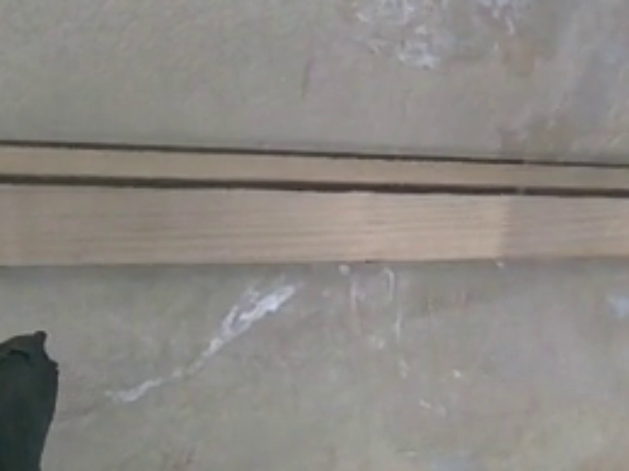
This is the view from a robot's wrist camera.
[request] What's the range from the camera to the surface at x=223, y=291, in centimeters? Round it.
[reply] 23 cm.
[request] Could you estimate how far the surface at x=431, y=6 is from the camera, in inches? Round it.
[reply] 9 in.
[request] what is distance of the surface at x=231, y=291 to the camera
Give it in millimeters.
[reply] 230 mm.
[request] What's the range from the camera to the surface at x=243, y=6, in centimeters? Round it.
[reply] 22 cm.
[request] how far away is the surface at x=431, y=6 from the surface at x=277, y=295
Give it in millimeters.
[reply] 73 mm.
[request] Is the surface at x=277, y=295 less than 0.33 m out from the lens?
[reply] Yes.
